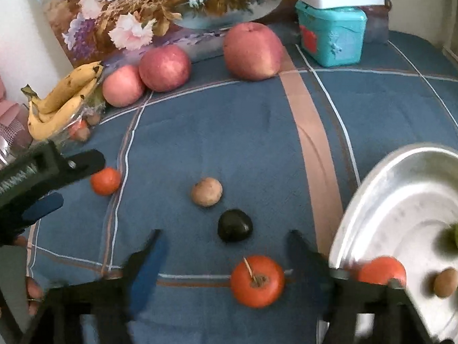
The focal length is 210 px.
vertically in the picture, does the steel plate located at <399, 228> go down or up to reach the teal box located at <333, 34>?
Up
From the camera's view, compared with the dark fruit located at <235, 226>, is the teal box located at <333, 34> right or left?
Right
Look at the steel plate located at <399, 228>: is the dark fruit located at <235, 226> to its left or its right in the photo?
Left
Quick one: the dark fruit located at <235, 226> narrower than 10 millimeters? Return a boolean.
False
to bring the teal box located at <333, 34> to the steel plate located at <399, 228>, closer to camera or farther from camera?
Closer
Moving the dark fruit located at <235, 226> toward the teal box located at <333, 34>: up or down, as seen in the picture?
Up
